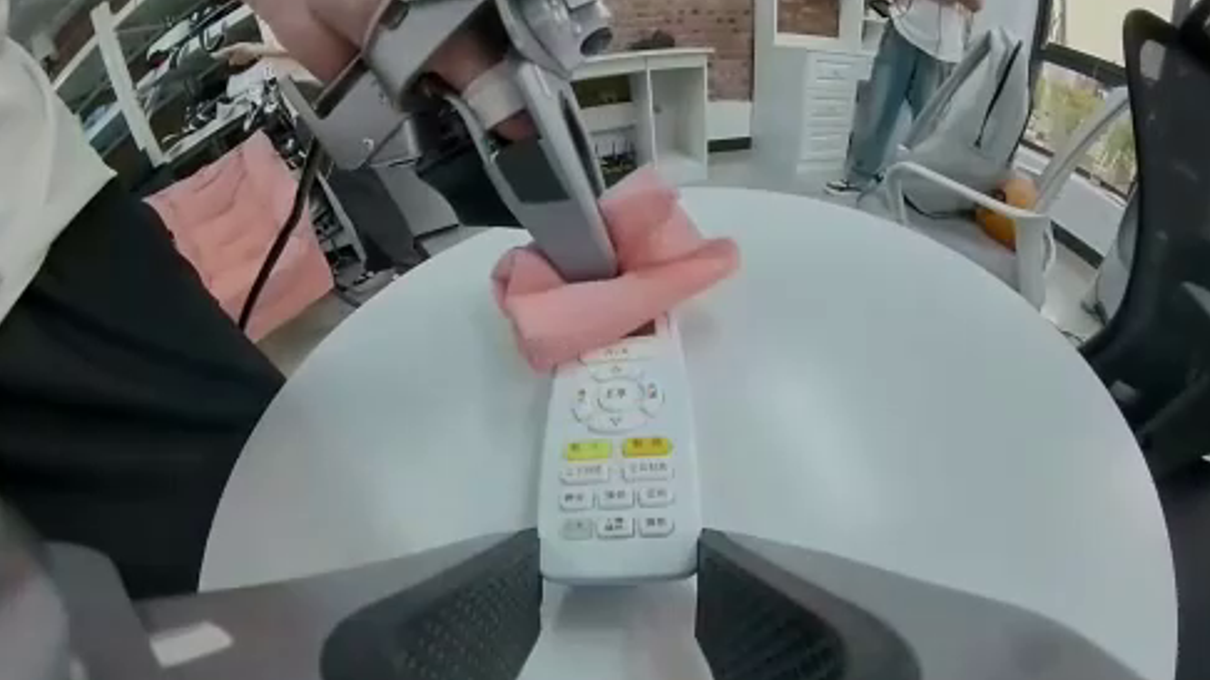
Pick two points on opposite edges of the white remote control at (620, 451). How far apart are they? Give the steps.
Physical size ≈ 5.0 cm
Endpoints: (543, 456), (692, 447)
Size in pixels = sqrt((692 - 543)^2 + (456 - 447)^2) = 149 px
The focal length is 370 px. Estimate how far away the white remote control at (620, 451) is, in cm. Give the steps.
Depth = focal length * physical size / size in pixels = 370 * 5.0 / 149 = 12.4 cm
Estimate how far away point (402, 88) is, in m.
0.101
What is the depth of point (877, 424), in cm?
14.1
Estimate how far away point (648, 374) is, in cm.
14.1
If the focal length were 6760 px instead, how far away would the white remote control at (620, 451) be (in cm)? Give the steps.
Depth = focal length * physical size / size in pixels = 6760 * 5.0 / 149 = 226.8 cm
